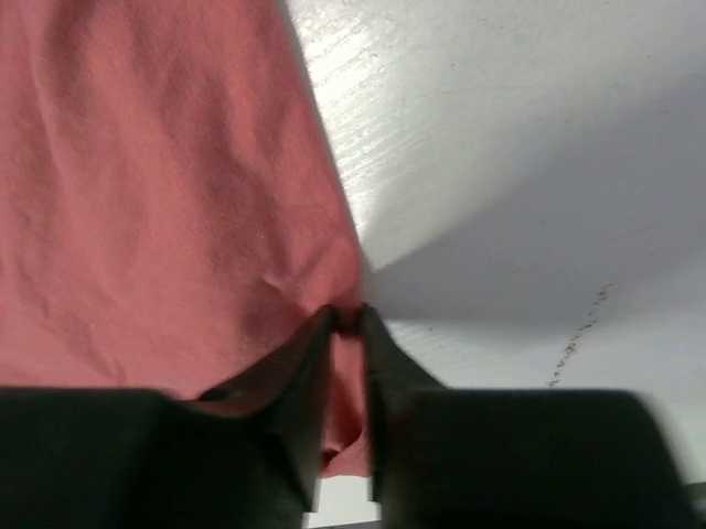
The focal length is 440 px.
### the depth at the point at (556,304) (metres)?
Around 0.13 m.

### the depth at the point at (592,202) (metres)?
Around 0.11 m.

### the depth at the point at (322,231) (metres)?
Around 0.14 m.

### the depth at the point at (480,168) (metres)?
Around 0.12 m.

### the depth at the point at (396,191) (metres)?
Around 0.13 m.

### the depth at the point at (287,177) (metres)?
Around 0.13 m.

